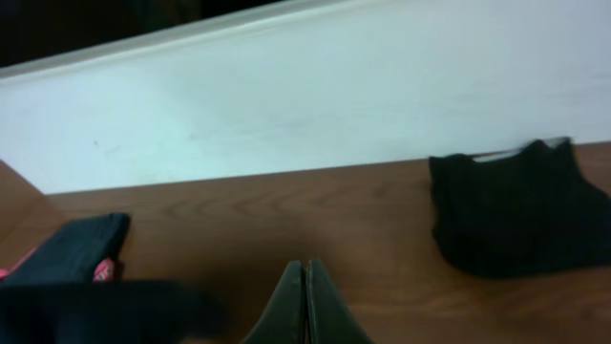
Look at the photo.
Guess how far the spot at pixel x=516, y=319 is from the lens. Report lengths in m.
0.451 m
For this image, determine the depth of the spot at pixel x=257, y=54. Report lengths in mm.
571 mm
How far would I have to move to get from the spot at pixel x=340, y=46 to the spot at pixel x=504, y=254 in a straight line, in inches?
17.1 in
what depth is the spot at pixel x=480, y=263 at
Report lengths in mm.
488 mm
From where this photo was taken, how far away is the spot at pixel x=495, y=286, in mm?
488 mm
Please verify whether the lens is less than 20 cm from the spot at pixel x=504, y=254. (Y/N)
N
